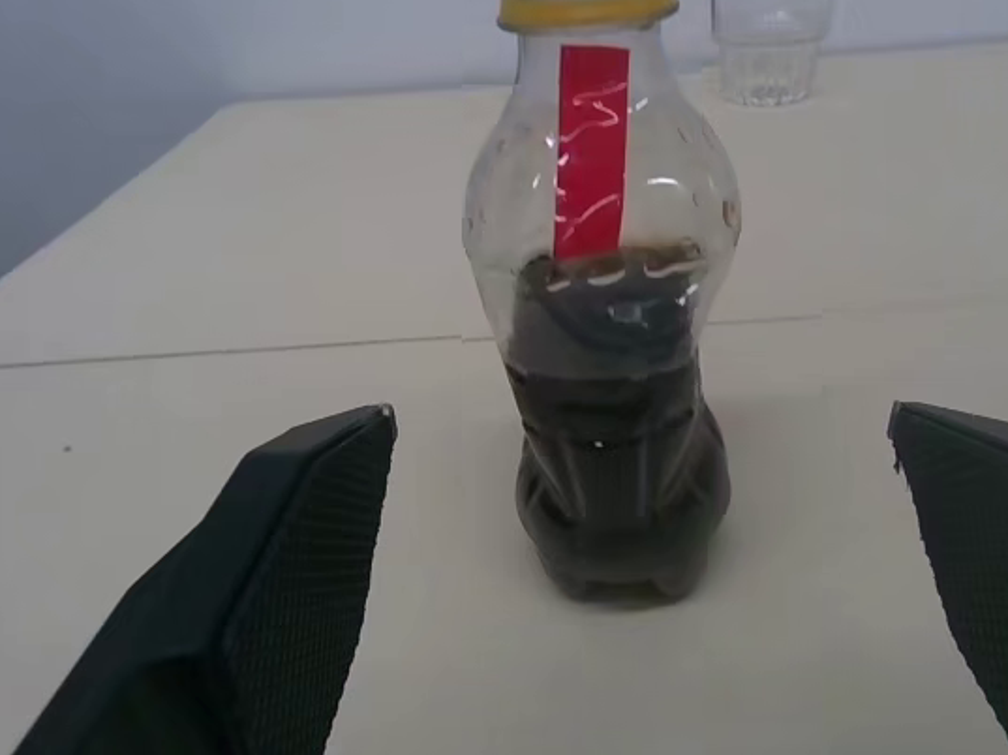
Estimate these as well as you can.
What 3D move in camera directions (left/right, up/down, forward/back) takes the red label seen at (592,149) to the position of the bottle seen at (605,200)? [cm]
Right 0.2 cm, down 0.9 cm and forward 0.2 cm.
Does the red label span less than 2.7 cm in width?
Yes.
